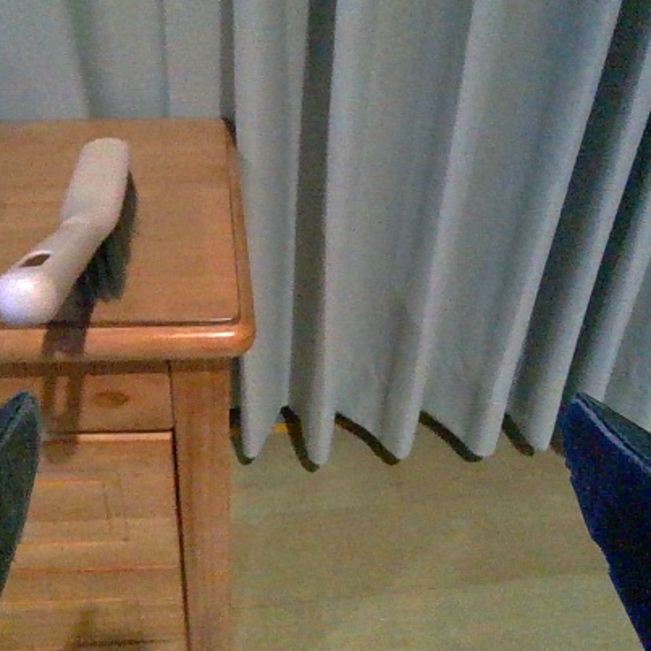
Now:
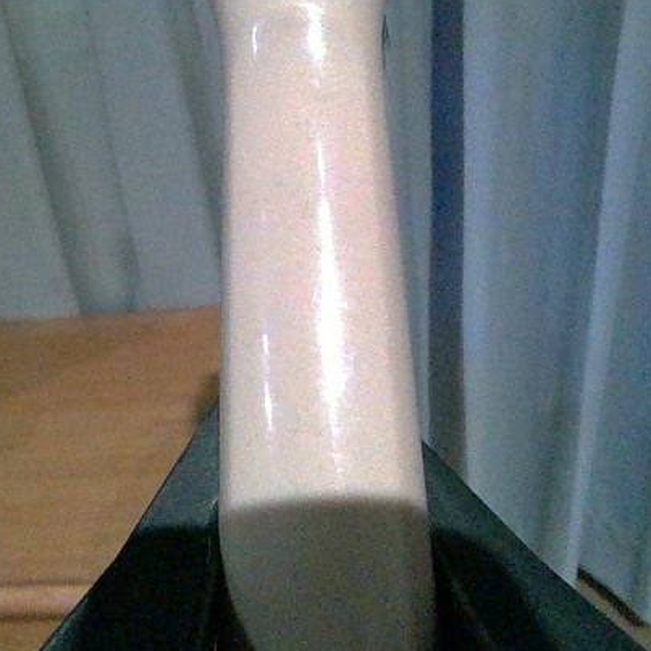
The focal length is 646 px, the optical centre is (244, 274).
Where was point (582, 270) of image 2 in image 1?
[445, 97]
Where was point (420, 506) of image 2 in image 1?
on the gripper
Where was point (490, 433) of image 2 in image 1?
[348, 268]
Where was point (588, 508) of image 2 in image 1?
[436, 350]
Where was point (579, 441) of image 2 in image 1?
[430, 278]
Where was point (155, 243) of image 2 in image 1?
[5, 36]
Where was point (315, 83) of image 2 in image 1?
out of view
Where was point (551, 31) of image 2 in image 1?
out of view
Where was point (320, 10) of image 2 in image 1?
out of view
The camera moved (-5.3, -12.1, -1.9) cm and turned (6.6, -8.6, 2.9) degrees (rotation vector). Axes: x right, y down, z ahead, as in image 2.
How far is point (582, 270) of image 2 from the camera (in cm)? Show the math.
Same point in image 1: (445, 97)
Lens distortion: small
With the camera's turn undone = (445, 97) rotated by (-6.6, 8.6, -2.9) degrees = (543, 154)
Shift in y = 154 − 270 = -116 px
Pixels from centre = 154 − 274 = -120 px
Depth = (focal length × move down − pixels from centre × move ahead) ÷ shift = (646 × (-12.1) − (-120) × (-1.9)) ÷ (-116) = (-7816.6 − 228) ÷ (-116) = -8044.6 ÷ (-116) = 69.4 cm
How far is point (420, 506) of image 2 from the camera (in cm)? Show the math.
Same point in image 1: it moves with the camera, so can't triangulate
Depth ≈ 7.1 cm
